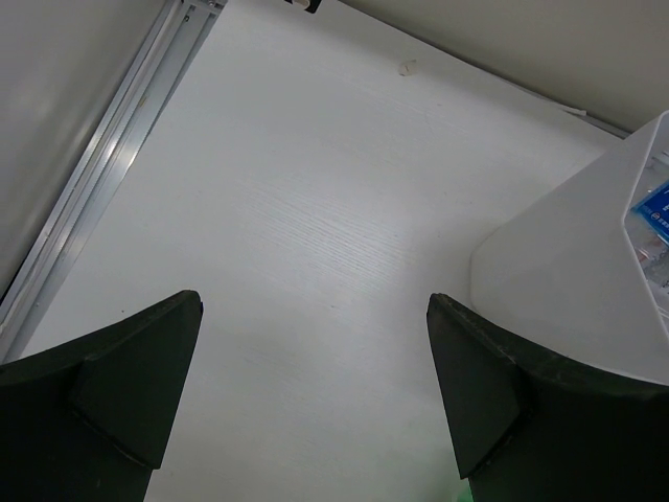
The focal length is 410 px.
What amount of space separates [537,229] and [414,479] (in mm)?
324

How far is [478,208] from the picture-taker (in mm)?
557

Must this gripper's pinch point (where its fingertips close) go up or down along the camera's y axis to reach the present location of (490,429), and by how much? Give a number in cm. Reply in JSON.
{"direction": "down", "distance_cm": 2.2}

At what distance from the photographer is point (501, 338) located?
98mm

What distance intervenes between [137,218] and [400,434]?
0.417 m

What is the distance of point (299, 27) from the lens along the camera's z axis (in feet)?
1.876

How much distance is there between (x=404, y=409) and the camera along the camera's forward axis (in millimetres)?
500

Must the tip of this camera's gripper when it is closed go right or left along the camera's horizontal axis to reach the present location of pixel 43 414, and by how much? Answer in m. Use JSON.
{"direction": "left", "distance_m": 0.044}

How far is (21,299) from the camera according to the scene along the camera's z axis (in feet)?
1.622

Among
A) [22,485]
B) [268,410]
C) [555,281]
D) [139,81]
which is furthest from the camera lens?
[139,81]

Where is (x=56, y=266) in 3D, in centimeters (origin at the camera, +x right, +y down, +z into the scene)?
(-33.0, 1.4, 49.8)

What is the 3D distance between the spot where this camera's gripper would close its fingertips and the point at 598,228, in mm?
253

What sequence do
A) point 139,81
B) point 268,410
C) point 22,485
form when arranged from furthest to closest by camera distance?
point 139,81
point 268,410
point 22,485

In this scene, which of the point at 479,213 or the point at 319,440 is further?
the point at 479,213

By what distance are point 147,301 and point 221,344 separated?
4.00 inches

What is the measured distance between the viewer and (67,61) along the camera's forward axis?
455 millimetres

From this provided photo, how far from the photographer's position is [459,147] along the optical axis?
22.39 inches

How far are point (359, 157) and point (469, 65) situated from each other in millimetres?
223

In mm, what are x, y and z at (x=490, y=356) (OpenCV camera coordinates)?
(36, 22, 90)

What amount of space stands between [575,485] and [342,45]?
0.609m

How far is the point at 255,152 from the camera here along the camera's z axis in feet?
1.754

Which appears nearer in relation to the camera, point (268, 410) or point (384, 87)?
point (268, 410)

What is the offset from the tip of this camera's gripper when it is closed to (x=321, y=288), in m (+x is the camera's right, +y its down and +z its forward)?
(-0.001, 0.025, 0.365)

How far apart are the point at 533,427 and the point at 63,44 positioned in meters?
0.553

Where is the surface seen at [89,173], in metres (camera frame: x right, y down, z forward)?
(-0.306, -0.105, 0.524)

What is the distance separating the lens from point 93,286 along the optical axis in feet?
1.589
